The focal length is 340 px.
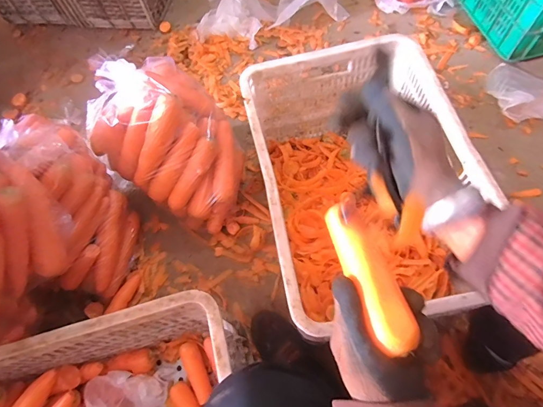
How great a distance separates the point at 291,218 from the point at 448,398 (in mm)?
457

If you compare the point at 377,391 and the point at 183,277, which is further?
the point at 183,277

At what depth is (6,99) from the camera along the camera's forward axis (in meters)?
1.045

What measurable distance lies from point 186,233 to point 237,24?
26.14 inches

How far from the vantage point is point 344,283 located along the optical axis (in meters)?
0.305

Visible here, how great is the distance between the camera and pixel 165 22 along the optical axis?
3.694 ft

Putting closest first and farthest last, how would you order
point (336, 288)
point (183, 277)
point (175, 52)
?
point (336, 288)
point (183, 277)
point (175, 52)

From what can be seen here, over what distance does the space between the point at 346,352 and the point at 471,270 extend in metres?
0.135

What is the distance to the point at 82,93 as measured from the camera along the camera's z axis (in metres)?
1.040

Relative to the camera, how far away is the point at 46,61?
3.630 ft

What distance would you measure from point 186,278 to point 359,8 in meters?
1.010

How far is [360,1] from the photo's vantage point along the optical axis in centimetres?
113.2

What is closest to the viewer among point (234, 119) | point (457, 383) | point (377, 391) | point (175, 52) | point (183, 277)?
point (377, 391)

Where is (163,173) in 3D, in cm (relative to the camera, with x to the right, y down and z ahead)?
(-22.7, -6.4, 71.1)

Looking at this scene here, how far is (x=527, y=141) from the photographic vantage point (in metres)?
0.877

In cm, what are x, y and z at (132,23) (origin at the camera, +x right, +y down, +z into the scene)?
(-44.8, -58.3, 110.1)

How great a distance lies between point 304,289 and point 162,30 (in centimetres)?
97.3

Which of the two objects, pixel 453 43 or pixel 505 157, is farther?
pixel 453 43

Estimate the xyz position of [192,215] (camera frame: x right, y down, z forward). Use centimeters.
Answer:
(-17.5, 2.6, 74.8)

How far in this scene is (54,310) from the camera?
0.724 m

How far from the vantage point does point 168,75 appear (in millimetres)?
693

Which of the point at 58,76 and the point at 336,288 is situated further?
the point at 58,76

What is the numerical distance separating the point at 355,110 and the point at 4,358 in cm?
56.9
